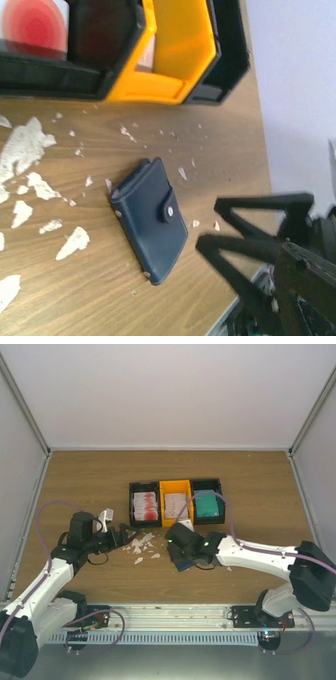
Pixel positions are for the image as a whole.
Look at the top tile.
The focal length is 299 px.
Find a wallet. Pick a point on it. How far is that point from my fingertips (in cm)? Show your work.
Where the fingertips would meet: pixel (134, 263), depth ≈ 9.5 cm
Wallet: pixel (148, 218), depth ≈ 28.2 cm
Ahead = object depth - fingertip depth = 28.2 - 9.5 = 18.7 cm
Right of the fingertips ≈ 1.5 cm
Down from the fingertips ≈ 2.4 cm
Distance = √(ahead² + right² + down²) = √(18.7² + 1.5² + 2.4²) = 18.9 cm
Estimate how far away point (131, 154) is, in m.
0.300
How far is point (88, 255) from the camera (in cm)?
24.1
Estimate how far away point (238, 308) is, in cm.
45.2
